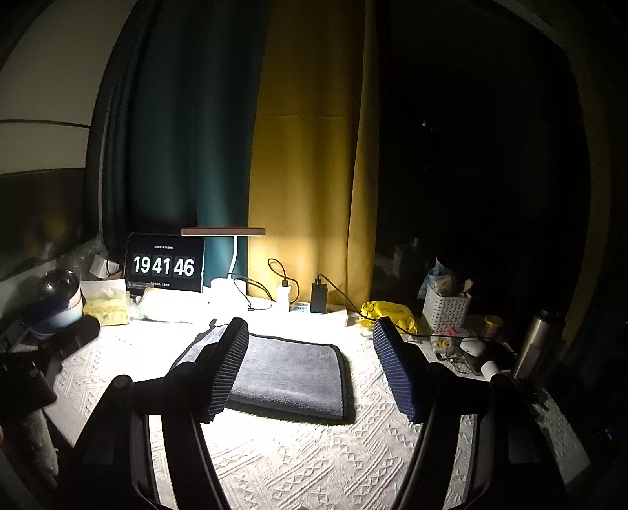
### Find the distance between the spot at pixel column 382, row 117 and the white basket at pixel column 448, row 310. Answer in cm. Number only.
49.4

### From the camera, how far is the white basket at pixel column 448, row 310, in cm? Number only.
49.9

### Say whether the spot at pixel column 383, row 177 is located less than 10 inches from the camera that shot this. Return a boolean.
false

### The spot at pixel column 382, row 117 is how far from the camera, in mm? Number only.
505

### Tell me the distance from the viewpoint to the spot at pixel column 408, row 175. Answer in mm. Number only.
548

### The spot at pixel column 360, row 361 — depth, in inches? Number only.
17.6

